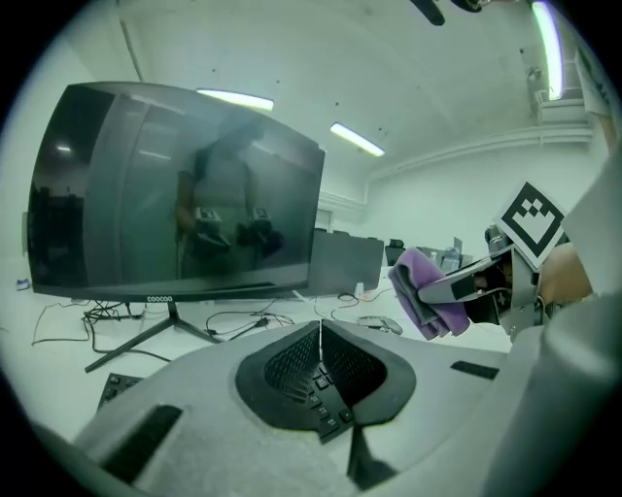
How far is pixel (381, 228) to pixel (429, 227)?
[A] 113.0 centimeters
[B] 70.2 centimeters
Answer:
A
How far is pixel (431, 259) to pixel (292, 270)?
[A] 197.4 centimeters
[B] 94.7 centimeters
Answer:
B
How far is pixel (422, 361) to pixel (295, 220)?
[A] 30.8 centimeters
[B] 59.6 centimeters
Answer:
A
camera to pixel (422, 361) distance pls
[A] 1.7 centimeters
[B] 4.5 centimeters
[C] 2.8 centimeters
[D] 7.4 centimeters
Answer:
B
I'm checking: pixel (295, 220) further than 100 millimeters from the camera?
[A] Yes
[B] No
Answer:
A
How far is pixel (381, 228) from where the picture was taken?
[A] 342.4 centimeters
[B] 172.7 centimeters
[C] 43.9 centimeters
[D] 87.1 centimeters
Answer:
A
